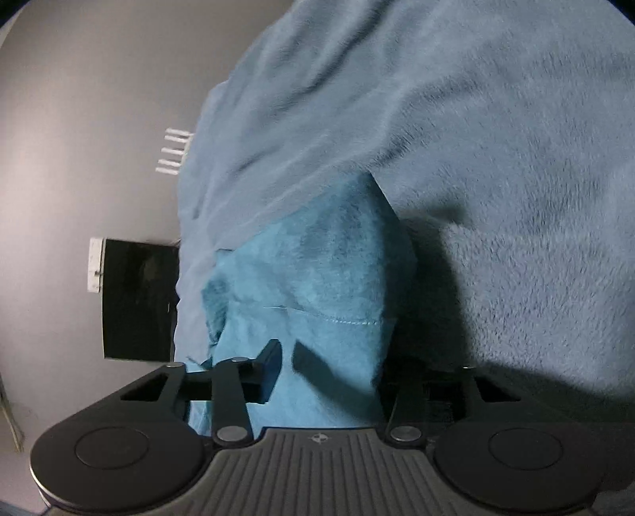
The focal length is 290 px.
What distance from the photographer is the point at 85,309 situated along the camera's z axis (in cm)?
159.6

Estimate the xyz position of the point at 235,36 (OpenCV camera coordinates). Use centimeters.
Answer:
(-60.4, -173.7, 155.5)

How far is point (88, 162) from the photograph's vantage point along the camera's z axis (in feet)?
4.566

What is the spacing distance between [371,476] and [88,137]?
2.214 m

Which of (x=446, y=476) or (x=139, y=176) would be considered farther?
(x=139, y=176)

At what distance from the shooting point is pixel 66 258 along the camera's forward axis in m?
1.466

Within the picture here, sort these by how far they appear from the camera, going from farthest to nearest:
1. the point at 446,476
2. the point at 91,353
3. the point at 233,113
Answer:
the point at 91,353 > the point at 233,113 > the point at 446,476

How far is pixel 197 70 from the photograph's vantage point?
5.016 ft

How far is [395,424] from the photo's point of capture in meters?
0.063

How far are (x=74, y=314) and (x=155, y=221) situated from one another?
0.934m

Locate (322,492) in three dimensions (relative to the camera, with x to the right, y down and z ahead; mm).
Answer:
(1, 41, 44)

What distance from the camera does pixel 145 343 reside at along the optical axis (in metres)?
1.690

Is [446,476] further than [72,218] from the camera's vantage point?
No

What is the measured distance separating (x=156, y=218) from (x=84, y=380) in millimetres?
1407

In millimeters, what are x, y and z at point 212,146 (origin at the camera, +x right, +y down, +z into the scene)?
(-177, -214, 434)

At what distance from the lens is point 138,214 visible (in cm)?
163.9

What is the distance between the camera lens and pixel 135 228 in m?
1.651

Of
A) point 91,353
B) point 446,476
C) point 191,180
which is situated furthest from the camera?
point 91,353

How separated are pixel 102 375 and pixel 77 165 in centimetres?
153.8

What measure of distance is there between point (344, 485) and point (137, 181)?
2.042 metres

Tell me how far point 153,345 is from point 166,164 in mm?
1192

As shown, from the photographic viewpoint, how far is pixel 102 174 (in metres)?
1.460

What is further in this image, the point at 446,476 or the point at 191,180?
the point at 191,180
